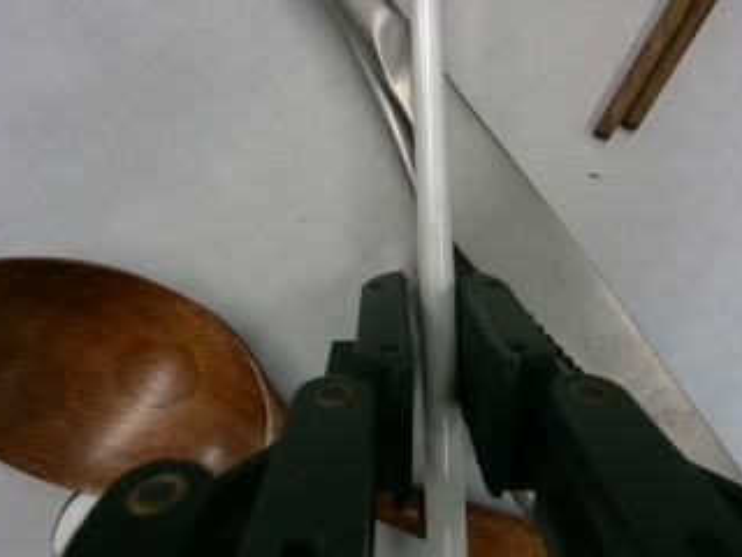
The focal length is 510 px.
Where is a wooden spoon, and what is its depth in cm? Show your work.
Pixel: (86, 377)
Opposite edges: (51, 482), (121, 272)
Apparent size = √((121 − 51)² + (482 − 272)²) = 221 px
True size ≈ 4.1 cm
Depth = focal length × true size / apparent size = 510 × 4.1 / 221 = 9.5 cm
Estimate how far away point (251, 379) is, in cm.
9.8
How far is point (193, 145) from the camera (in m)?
0.110
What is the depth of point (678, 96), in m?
0.128
